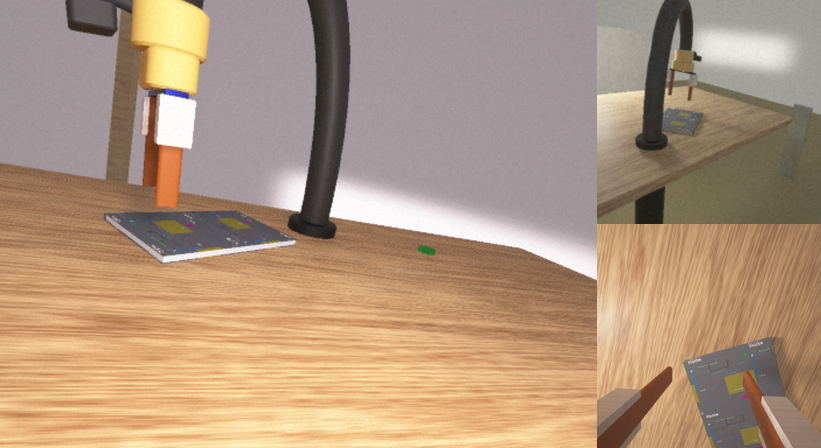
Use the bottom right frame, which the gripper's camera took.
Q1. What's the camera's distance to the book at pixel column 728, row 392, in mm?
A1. It's 213 millimetres away.

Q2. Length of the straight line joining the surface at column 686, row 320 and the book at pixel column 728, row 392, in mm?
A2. They're about 143 millimetres apart.

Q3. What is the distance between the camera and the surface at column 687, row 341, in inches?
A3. About 8.6 inches from the camera.

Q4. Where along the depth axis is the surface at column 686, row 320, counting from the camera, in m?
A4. 0.213 metres.

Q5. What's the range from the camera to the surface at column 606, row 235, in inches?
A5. 8.2 inches or so.

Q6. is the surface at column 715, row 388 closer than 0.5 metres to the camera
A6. yes

